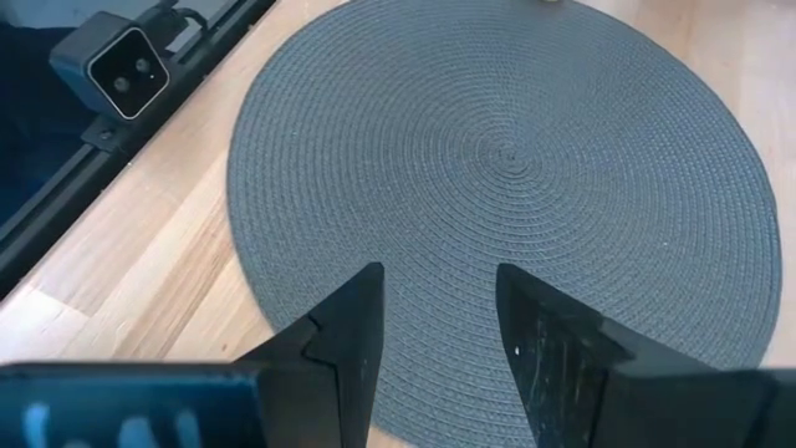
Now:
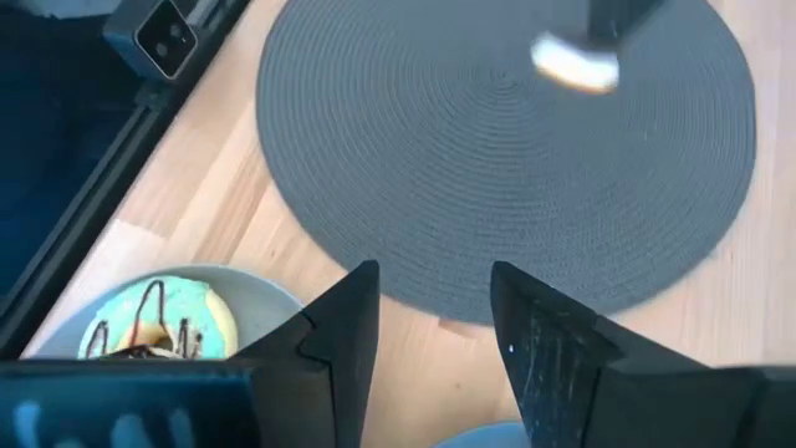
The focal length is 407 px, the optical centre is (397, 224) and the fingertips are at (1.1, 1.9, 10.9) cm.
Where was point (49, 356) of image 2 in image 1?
out of view
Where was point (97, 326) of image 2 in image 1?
out of view
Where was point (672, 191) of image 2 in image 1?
[694, 312]
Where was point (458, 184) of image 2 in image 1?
[453, 280]
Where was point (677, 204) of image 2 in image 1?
[700, 328]
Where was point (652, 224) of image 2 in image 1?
[675, 345]
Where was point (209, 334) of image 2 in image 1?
out of view
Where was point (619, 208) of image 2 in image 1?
[637, 324]
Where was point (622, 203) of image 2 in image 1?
[639, 319]
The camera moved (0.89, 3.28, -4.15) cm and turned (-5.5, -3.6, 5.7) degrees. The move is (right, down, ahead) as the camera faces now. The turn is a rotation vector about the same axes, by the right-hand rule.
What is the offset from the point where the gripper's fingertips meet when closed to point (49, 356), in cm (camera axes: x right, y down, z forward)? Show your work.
Match in image 1: out of view, so can't triangulate
Estimated depth ≈ 22.2 cm
Right of the camera ≈ -19.3 cm
Down from the camera ≈ 7.3 cm
Offset = (right, down, depth) - fingertips = (-19.3, 7.3, 22.2) - (1.1, 1.9, 10.9) = (-20.4, 5.4, 11.3) cm
Between the fingers? no
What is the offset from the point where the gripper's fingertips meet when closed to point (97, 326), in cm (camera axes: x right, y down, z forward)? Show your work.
Match in image 1: out of view, so can't triangulate
Estimated depth ≈ 21.6 cm
Right of the camera ≈ -16.2 cm
Down from the camera ≈ 5.5 cm
Offset = (right, down, depth) - fingertips = (-16.2, 5.5, 21.6) - (1.1, 1.9, 10.9) = (-17.3, 3.6, 10.7) cm
Between the fingers? no
